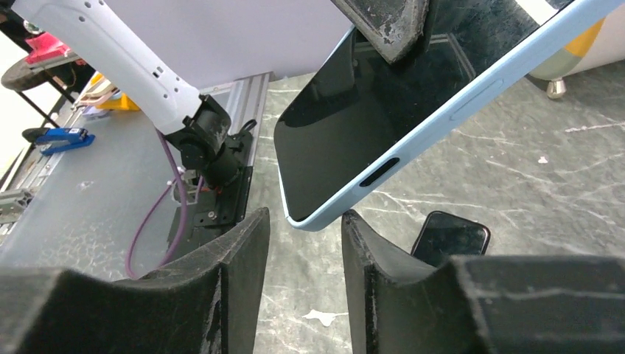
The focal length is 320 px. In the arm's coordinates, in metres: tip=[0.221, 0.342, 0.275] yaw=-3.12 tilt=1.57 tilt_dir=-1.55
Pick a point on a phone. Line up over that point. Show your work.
Phone: pixel (368, 116)
Spot straight below the gripper: (305, 215)
Error right in the image ≈ 0.035 m
Error up in the image ≈ 0.018 m
Image right, in the arm's axes = (cos(yaw), sin(yaw)) = (cos(-3.12), sin(-3.12)) = (-1.000, -0.022)
Image up, in the arm's axes = (-sin(yaw), cos(yaw)) = (0.022, -1.000)
Move = error right · image right + error up · image up = 0.035 · (-1.000, -0.022) + 0.018 · (0.022, -1.000) = (-0.035, -0.019) m
Target = tip + move = (0.221, 0.342) + (-0.035, -0.019) = (0.186, 0.323) m
Length of the move = √((-0.035)² + (-0.019)²) = 0.040 m
Lined up before moving (within 0.02 m)? 0.040 ≥ 0.02, so no
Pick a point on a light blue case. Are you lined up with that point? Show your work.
Light blue case: pixel (547, 33)
Spot straight below the gripper: (305, 215)
Error right in the image ≈ 0.086 m
Error up in the image ≈ 0.004 m
Image right, in the arm's axes = (cos(yaw), sin(yaw)) = (cos(-3.12), sin(-3.12)) = (-1.000, -0.022)
Image up, in the arm's axes = (-sin(yaw), cos(yaw)) = (0.022, -1.000)
Move = error right · image right + error up · image up = 0.086 · (-1.000, -0.022) + 0.004 · (0.022, -1.000) = (-0.086, -0.006) m
Target = tip + move = (0.221, 0.342) + (-0.086, -0.006) = (0.135, 0.336) m
Length of the move = √((-0.086)² + (-0.006)²) = 0.086 m
Lined up (within 0.02 m)? 0.086 ≥ 0.02, so no
